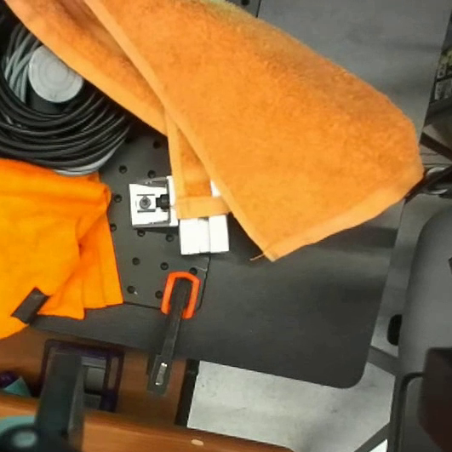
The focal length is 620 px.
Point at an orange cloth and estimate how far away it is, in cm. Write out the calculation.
Position in the image: (12, 228)
Opposite edges: (13, 160), (21, 329)
Size in pixels = sqrt((21 - 13)^2 + (329 - 160)^2) = 169 px
Physical size ≈ 14.4 cm
Distance from the camera = focal length * physical size / size in pixels = 620 * 14.4 / 169 = 52.8 cm
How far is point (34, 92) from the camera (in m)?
0.525
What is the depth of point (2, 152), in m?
0.521
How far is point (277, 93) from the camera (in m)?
0.433
